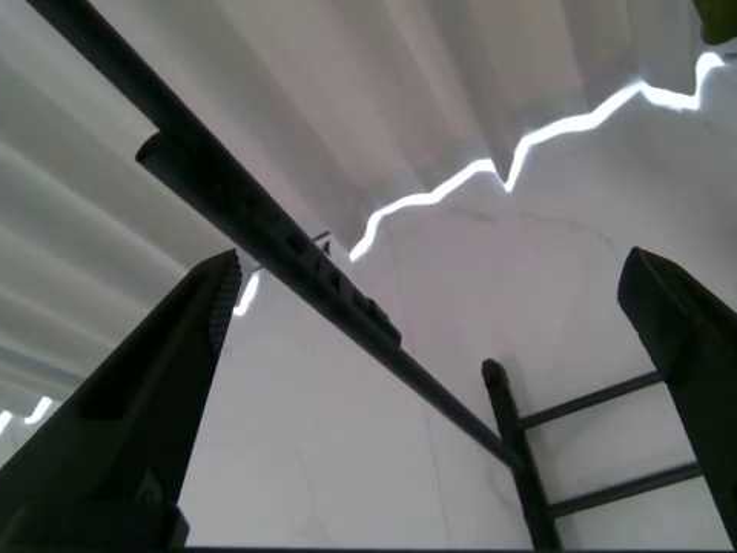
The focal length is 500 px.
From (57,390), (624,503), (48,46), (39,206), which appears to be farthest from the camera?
(57,390)

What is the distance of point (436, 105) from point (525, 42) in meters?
0.214

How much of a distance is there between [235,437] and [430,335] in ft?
1.654

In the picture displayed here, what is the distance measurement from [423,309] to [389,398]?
20.5cm

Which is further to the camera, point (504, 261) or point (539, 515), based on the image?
point (504, 261)

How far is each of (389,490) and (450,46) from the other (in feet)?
2.764

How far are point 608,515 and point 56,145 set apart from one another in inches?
47.03

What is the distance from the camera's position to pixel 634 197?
955mm

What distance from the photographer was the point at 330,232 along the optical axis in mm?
1253

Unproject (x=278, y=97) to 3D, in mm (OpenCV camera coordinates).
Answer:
(-182, -363, 1014)

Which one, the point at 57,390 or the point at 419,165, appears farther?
the point at 57,390

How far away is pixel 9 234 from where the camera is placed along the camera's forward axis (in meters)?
1.105

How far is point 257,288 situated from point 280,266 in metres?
1.058

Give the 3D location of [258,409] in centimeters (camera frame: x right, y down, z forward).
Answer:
(-25.0, 30.2, 114.3)

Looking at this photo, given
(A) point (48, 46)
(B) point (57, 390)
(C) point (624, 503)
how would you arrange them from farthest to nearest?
(B) point (57, 390) > (A) point (48, 46) > (C) point (624, 503)

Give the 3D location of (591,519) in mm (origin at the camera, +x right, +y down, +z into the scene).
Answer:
(323, 353, 701)

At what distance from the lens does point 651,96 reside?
104.8 centimetres

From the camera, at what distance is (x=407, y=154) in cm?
115.1

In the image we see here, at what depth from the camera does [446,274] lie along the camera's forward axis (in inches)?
42.98

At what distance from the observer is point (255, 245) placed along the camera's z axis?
1.138ft

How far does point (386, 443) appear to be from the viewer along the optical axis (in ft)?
3.071

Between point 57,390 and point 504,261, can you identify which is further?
point 57,390

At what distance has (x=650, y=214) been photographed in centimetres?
91.9
